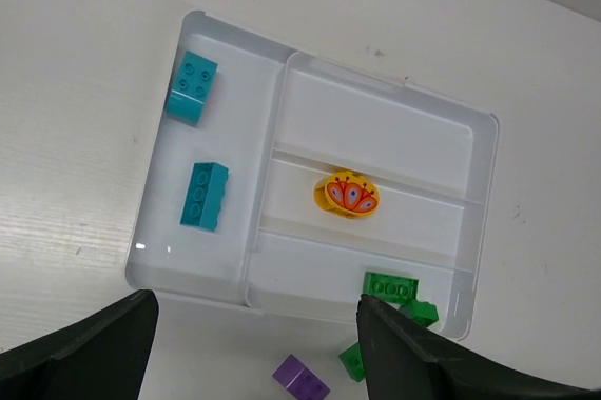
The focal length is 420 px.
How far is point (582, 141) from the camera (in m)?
0.564
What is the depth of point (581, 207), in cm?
56.4
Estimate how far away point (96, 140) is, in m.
0.393
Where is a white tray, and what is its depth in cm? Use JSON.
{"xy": [289, 117], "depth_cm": 44.2}
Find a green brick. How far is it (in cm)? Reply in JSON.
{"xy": [392, 288], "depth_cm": 47.0}
